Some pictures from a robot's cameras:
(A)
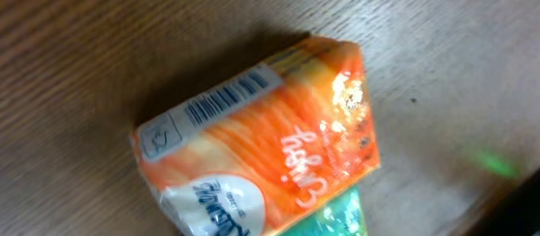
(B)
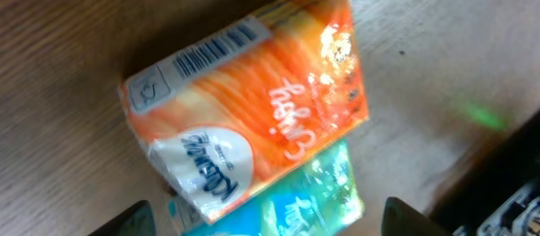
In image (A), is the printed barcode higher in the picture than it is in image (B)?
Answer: No
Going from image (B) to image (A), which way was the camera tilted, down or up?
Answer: Up
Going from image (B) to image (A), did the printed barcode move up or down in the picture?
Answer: Down
